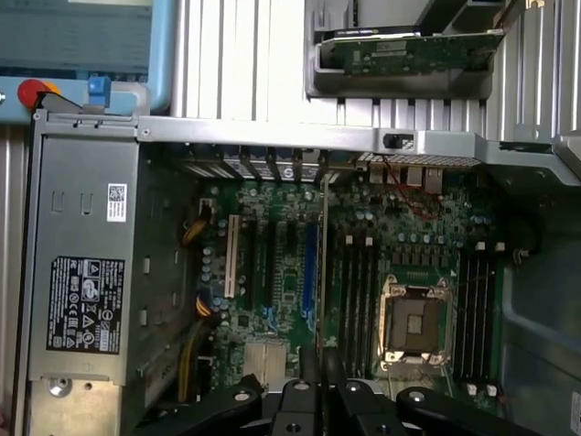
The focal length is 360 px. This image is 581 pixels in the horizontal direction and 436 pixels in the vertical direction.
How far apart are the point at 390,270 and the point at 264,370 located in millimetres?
170

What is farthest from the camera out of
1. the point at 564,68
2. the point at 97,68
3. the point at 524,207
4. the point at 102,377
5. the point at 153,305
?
the point at 564,68

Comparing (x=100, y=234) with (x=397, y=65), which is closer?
(x=100, y=234)

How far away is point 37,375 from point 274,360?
0.691 feet

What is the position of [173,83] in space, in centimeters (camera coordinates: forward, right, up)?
(41.0, -13.3, 15.3)

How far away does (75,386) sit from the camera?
9.48 inches

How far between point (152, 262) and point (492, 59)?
0.365m

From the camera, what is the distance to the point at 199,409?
92 millimetres

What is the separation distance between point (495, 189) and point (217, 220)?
0.988 ft

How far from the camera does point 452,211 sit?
38.5 cm

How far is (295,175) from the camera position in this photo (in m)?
0.341

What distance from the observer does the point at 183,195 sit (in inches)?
13.55

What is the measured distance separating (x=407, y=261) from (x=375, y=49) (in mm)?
213

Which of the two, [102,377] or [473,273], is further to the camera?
[473,273]

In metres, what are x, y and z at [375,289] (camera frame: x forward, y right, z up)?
(0.384, 0.091, -0.077)

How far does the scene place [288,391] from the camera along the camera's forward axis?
10.4cm

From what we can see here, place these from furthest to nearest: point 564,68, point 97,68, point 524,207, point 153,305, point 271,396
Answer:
point 564,68 > point 97,68 > point 524,207 > point 153,305 > point 271,396

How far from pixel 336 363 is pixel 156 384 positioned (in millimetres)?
234

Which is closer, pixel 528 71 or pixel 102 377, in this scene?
pixel 102 377

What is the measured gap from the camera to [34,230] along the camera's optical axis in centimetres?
24.0

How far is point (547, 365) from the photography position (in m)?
0.310

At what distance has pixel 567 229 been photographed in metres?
0.295

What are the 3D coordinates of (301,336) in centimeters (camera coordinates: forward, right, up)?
(38.5, 1.2, -12.7)
